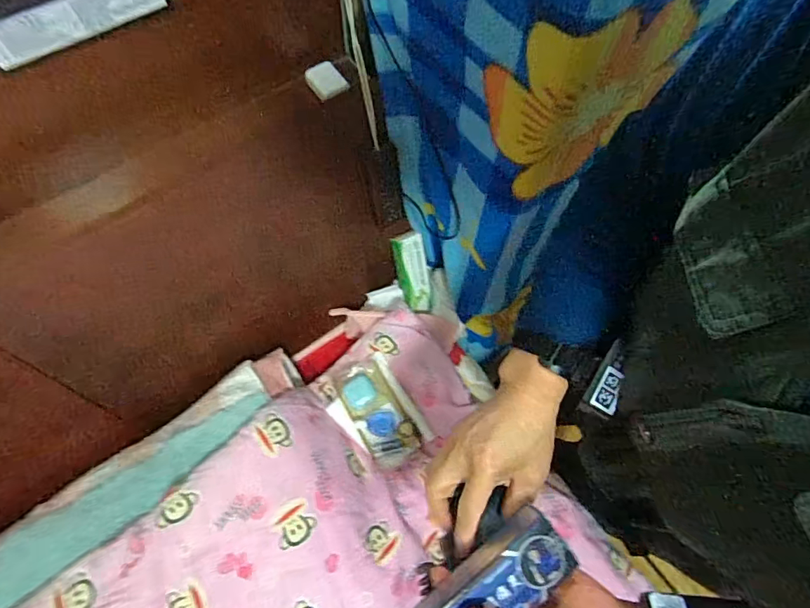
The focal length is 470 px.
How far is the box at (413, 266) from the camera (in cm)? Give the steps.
Opposite edges: (406, 232), (420, 312)
Actual size ~ 14.4 cm
Size in the image = sqrt((420 - 406)**2 + (312 - 232)**2) = 81 px
Distance from the camera = focal length * actual size / size in the image = 470 * 14.4 / 81 = 83.6 cm
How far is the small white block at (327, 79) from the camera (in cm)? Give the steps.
Opposite edges: (314, 65), (336, 95)
Actual size ~ 4.8 cm
Size in the image = sqrt((336 - 314)**2 + (95 - 65)**2) = 37 px
Distance from the camera = focal length * actual size / size in the image = 470 * 4.8 / 37 = 61.0 cm
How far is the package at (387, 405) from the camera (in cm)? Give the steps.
Opposite edges: (345, 369), (407, 461)
Actual size ~ 17.8 cm
Size in the image = sqrt((407 - 345)**2 + (461 - 369)**2) = 111 px
Distance from the camera = focal length * actual size / size in the image = 470 * 17.8 / 111 = 75.4 cm
